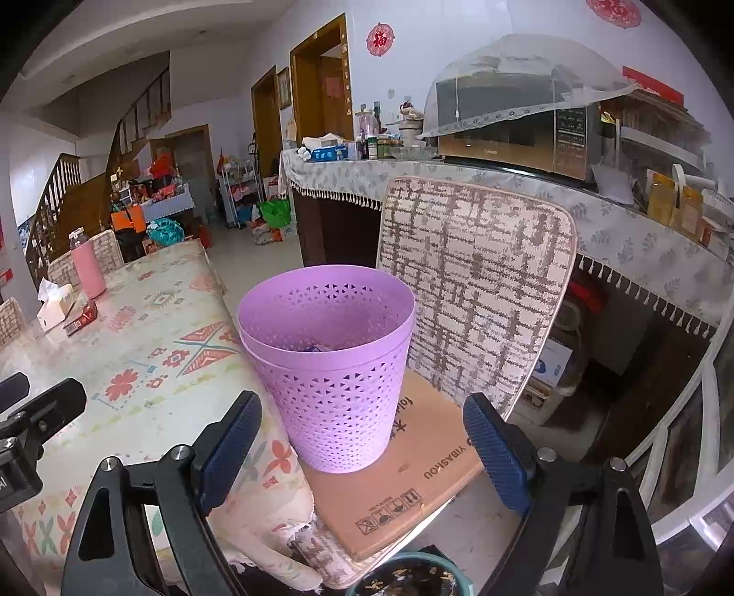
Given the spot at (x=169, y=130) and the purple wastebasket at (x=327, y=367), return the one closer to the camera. Between the spot at (x=169, y=130) and the purple wastebasket at (x=327, y=367), the one more in the foreground is the purple wastebasket at (x=327, y=367).
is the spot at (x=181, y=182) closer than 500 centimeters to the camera Yes.
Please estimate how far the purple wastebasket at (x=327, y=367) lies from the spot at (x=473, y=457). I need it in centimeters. Straight-line distance, the purple wastebasket at (x=327, y=367) to the spot at (x=473, y=457): 31.5 centimeters.
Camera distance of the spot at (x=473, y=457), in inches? Seen from the camera, the spot at (x=473, y=457) lies at a depth of 15.3 inches.
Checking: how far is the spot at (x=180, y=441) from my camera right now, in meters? Along the camera's viewing axis, the spot at (x=180, y=441) is 0.187 meters out.
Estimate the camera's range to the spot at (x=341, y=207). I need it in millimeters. In camera coordinates, the spot at (x=341, y=207) has a depth of 1563 millimeters.
